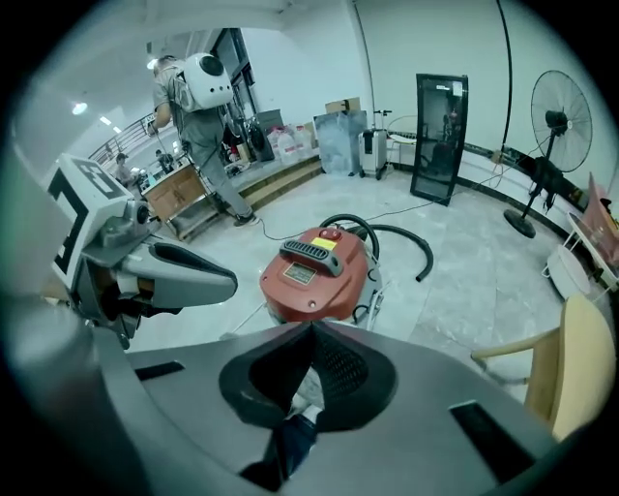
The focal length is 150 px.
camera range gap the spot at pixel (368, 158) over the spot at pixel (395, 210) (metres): 0.36
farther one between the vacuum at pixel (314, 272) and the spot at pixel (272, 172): spot at pixel (272, 172)
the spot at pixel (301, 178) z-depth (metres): 1.87
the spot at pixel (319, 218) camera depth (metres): 1.23
